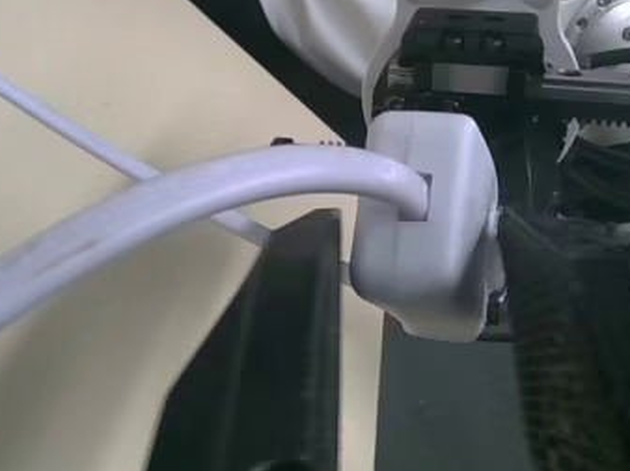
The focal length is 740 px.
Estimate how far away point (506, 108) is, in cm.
19.2
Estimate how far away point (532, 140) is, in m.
0.19
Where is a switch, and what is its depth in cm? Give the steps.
Location: (431, 220)
Opposite edges: (416, 335), (448, 114)
Size in the image = √((448 - 416)² + (335 - 114)²) = 223 px
True size ≈ 3.2 cm
Distance = focal length × true size / size in the image = 740 × 3.2 / 223 = 10.6 cm
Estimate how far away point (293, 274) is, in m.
0.08
